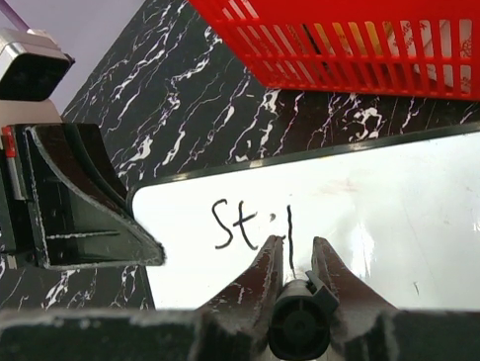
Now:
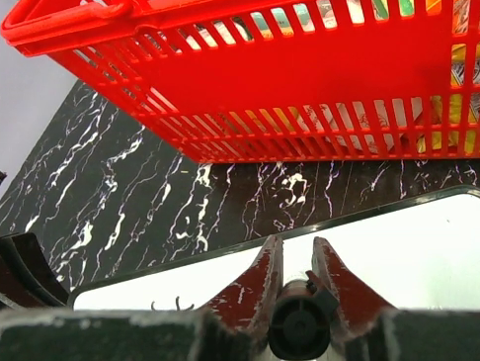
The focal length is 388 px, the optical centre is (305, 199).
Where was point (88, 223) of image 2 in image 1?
[148, 137]
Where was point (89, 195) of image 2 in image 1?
[151, 110]
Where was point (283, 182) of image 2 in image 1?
[356, 115]
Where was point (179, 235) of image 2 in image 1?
[238, 158]
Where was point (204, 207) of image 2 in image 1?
[268, 132]
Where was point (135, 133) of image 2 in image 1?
[202, 53]
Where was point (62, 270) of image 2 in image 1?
[120, 180]
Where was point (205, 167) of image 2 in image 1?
[273, 93]
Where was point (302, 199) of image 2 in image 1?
[375, 134]
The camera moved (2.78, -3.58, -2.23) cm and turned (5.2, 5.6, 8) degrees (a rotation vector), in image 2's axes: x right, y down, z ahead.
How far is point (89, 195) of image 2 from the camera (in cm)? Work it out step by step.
Match in image 1: (151, 110)
Lens distortion: small
Corrected for the turn = (151, 110) rotated by (-5.2, -5.6, -8) degrees = (99, 169)
Disparity in y = 169 − 195 = -26 px
Pixels from centre = 169 − 199 = -30 px
Depth = (focal length × move down − pixels from centre × move ahead) / disparity = (388 × (-3.58) − (-30) × (-2.23)) / (-26) = (-1389.04 − 66.9) / (-26) = -1455.94 / (-26) = 56.0 cm
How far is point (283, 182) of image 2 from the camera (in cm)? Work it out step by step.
Match in image 1: (356, 115)
Lens distortion: small
Corrected for the turn = (356, 115) rotated by (-5.2, -5.6, -8) degrees = (308, 148)
Disparity in y = 148 − 182 = -34 px
Pixels from centre = 148 − 199 = -51 px
Depth = (focal length × move down − pixels from centre × move ahead) / disparity = (388 × (-3.58) − (-51) × (-2.23)) / (-34) = (-1389.04 − 113.73) / (-34) = -1502.77 / (-34) = 44.2 cm
